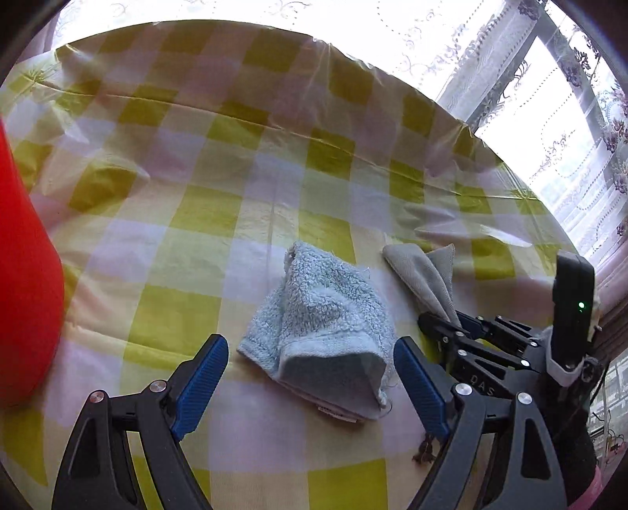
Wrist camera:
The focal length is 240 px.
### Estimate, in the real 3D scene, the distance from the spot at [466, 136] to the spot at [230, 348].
43.0 cm

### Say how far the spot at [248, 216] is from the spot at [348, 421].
18.0 cm

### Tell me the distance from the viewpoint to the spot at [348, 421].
13.2 cm

